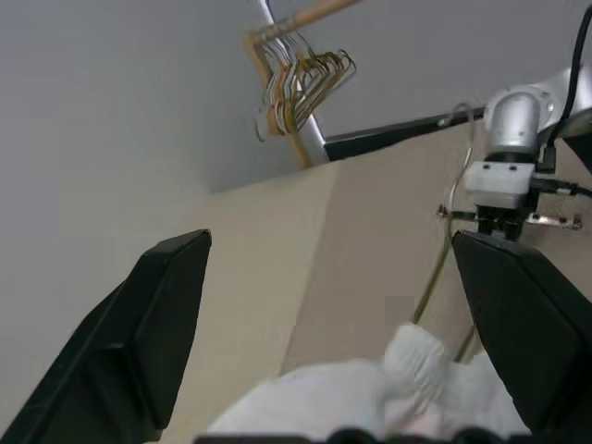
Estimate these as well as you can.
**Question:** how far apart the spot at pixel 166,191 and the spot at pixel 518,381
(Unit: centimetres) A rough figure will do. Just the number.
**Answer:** 88

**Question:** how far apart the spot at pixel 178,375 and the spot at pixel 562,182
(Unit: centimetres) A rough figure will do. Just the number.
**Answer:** 36

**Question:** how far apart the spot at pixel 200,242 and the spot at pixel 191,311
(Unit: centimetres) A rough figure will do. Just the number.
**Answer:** 2

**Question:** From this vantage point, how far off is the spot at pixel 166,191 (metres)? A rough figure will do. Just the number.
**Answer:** 0.88

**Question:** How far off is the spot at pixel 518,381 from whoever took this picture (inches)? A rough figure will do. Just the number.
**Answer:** 3

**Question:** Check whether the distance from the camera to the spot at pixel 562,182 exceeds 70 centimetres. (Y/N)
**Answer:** N

